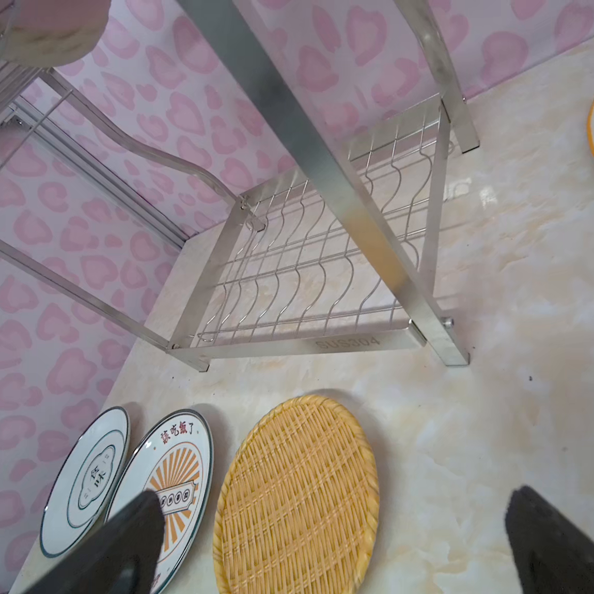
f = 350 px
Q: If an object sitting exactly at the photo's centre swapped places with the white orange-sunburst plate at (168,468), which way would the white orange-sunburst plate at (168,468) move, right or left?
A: right
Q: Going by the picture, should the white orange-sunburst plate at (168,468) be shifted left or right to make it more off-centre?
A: left
